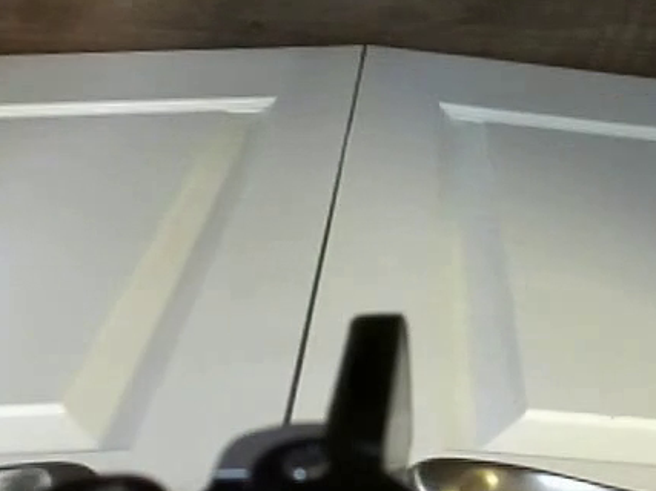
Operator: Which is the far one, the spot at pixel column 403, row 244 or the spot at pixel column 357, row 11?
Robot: The spot at pixel column 357, row 11.
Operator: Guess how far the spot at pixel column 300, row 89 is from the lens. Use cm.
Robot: 116.1 cm.
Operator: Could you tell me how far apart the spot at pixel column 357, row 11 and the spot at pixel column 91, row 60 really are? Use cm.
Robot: 30.1 cm.
